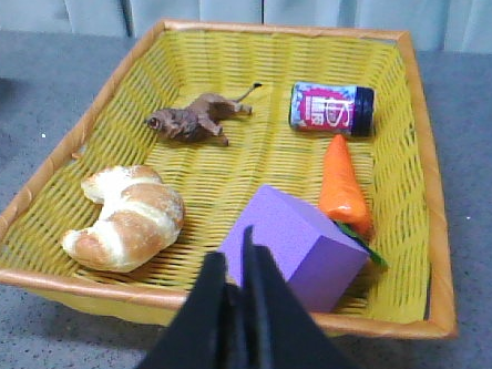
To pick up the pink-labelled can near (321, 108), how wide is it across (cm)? Approximately 4.4 cm.
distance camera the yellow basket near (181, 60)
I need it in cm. Approximately 62.6 cm.
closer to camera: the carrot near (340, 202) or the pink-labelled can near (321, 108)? The carrot.
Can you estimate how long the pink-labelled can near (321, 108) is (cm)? Approximately 7.7 cm.
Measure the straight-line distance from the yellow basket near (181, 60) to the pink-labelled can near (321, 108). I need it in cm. Approximately 18.9 cm.
